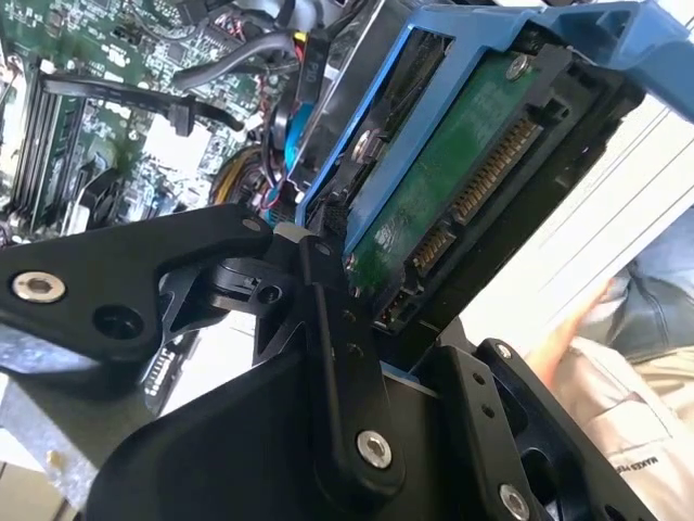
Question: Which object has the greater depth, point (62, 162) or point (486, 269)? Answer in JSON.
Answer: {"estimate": "point (62, 162)"}

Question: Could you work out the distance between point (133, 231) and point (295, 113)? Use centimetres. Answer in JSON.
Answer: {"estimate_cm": 19.4}

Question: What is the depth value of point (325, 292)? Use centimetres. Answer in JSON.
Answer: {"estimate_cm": 9.3}

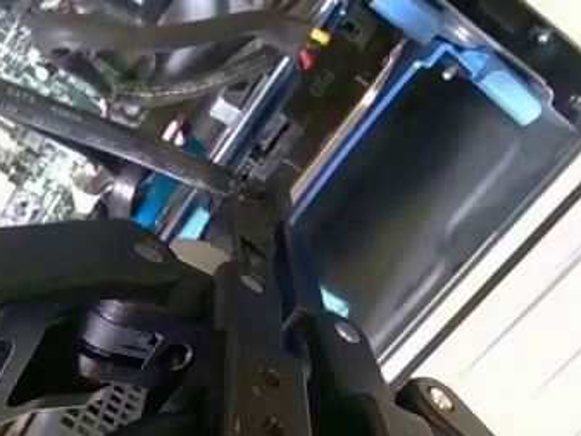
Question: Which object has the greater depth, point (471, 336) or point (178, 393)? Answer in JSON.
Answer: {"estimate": "point (471, 336)"}

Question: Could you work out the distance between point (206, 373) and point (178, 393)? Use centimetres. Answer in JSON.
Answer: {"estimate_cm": 0.8}

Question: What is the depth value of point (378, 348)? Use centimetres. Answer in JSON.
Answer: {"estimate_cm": 19.9}

